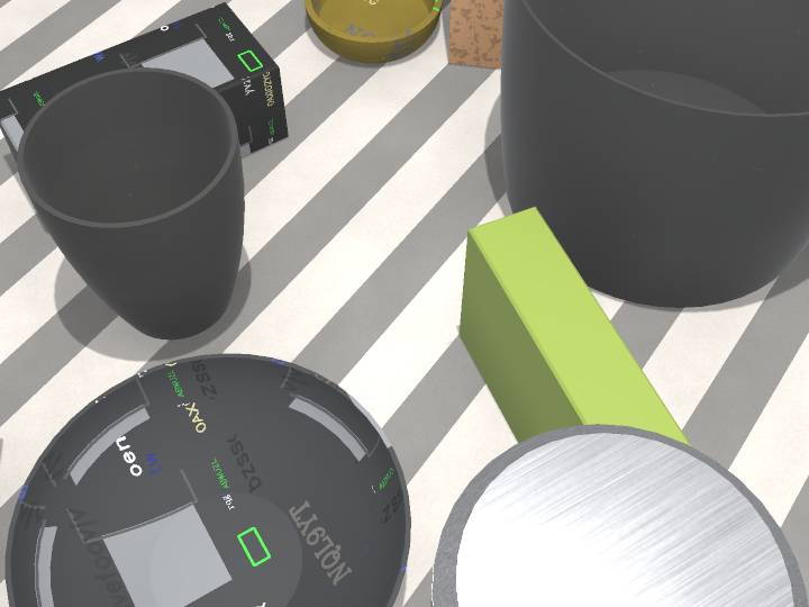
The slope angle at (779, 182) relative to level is 88°.
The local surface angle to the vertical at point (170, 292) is 9°.
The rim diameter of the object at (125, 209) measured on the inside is 6.0 centimeters.
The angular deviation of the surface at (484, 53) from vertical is 0°.
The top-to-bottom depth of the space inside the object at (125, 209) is 6.9 centimeters.
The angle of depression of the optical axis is 56°.
